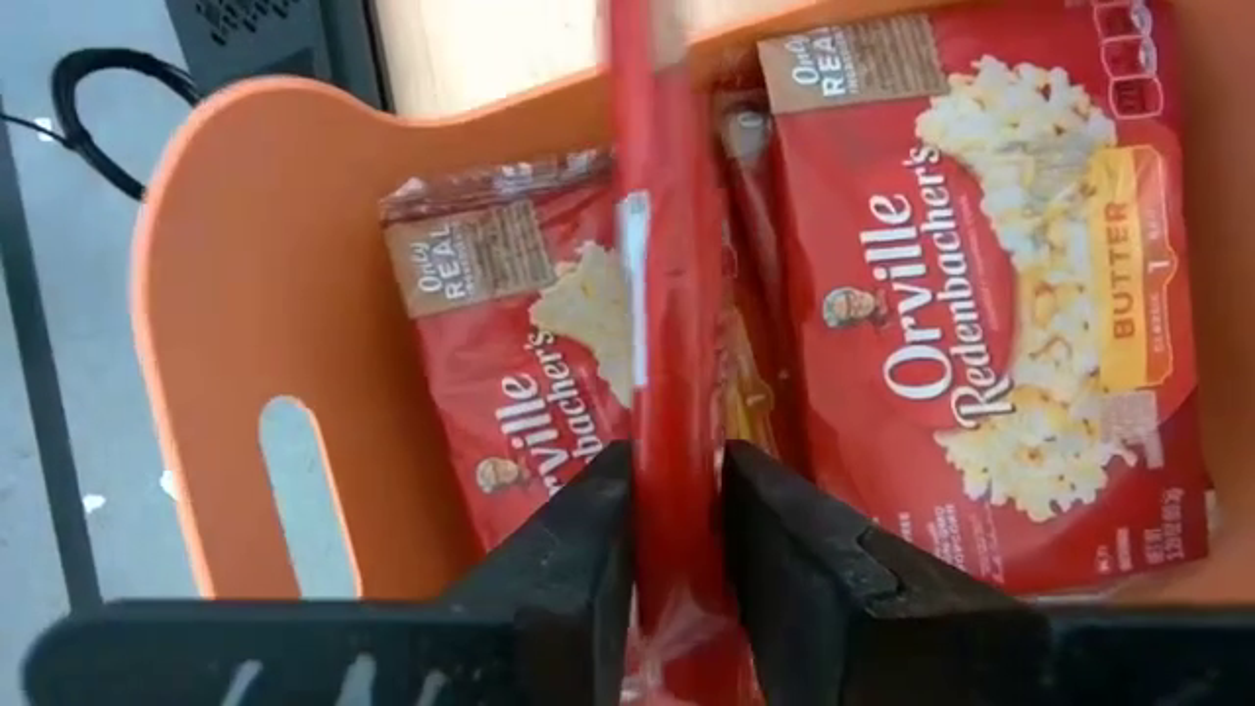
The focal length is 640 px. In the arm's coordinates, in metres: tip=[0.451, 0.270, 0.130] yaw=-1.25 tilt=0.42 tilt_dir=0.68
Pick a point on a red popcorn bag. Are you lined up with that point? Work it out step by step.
Red popcorn bag: pixel (667, 277)
Spot straight below the gripper: (690, 470)
Error right in the image ≈ -0.002 m
Error up in the image ≈ 0.030 m
Image right, in the arm's axes = (cos(yaw), sin(yaw)) = (cos(-1.25), sin(-1.25)) = (0.315, -0.949)
Image up, in the arm's axes = (-sin(yaw), cos(yaw)) = (0.949, 0.315)
Move = error right × image right + error up × image up = -0.002 × (0.315, -0.949) + 0.030 × (0.949, 0.315) = (0.028, 0.011) m
New position = tip + move = (0.451, 0.270) + (0.028, 0.011) = (0.479, 0.281) m
Length of the move = √(0.028² + 0.011²) = 0.030 m
Lined up (within 0.02 m)? 0.030 ≥ 0.02, so no
